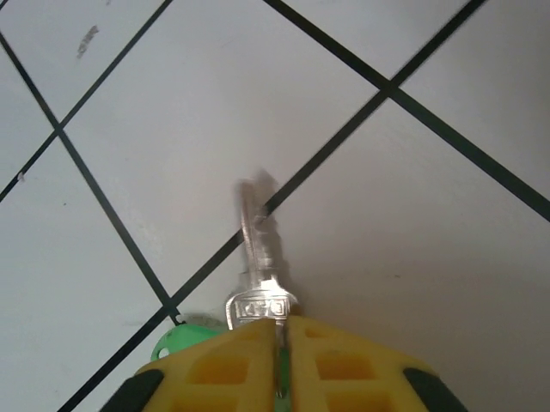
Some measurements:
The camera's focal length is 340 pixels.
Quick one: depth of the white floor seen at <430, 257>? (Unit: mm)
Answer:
90
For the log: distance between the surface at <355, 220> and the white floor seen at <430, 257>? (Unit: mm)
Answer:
22
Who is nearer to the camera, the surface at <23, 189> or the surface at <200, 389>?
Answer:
surface at <200, 389>
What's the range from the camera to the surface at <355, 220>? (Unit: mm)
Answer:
99
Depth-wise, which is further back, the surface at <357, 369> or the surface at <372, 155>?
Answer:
surface at <372, 155>
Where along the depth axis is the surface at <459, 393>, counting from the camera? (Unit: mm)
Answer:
83
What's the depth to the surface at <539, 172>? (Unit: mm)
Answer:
85
